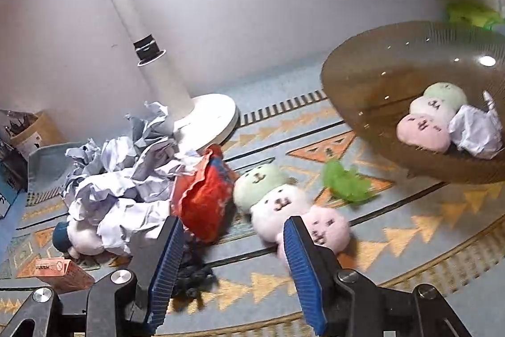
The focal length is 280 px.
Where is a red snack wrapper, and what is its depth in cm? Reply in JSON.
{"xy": [206, 194], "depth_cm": 22.7}
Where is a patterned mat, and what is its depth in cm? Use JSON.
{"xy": [429, 239], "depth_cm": 15.6}
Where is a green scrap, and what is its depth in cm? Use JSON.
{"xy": [346, 183], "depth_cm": 21.1}
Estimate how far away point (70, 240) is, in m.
0.254
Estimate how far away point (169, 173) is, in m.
0.229
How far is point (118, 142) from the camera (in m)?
0.346
